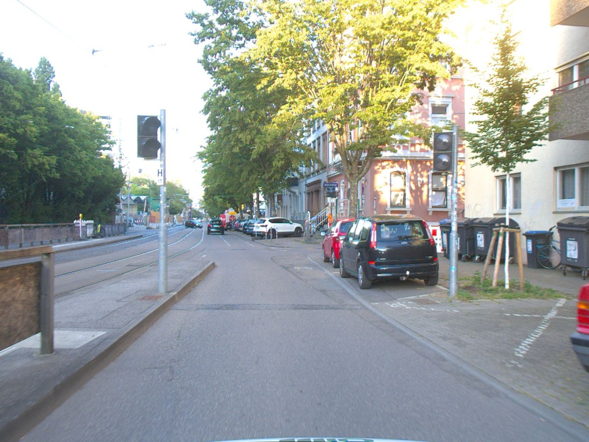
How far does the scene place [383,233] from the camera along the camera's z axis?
1327 cm

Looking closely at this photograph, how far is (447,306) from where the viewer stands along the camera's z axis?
10.5 meters

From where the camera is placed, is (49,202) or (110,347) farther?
(49,202)

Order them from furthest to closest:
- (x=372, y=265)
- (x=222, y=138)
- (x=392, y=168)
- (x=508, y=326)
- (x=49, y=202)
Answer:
(x=49, y=202) → (x=222, y=138) → (x=392, y=168) → (x=372, y=265) → (x=508, y=326)

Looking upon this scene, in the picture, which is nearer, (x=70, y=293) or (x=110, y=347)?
(x=110, y=347)

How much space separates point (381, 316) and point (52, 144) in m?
47.8

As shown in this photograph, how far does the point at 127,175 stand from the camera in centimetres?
7457

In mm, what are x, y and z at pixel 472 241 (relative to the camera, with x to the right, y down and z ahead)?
(6057, 668, 20212)

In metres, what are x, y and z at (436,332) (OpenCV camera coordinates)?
(1.92, 1.44, 8.03)

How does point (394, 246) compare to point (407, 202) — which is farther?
point (407, 202)

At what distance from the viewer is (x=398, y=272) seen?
41.7 ft

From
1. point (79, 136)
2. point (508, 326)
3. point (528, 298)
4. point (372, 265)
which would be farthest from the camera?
point (79, 136)

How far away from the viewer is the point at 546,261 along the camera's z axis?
56.7 ft

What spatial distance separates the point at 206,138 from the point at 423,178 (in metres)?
31.1

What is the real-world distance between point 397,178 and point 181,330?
28.5 m

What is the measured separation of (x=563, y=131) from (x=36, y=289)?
1289 centimetres

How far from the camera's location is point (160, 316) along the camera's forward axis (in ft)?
30.1

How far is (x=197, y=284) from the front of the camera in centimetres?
1374

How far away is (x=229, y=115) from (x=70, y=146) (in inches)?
657

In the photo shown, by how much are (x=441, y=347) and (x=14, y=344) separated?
183 inches

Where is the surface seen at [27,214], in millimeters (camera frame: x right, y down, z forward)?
(-25044, -572, 55680)

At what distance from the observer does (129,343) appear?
712cm

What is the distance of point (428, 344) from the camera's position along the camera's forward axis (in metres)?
7.39
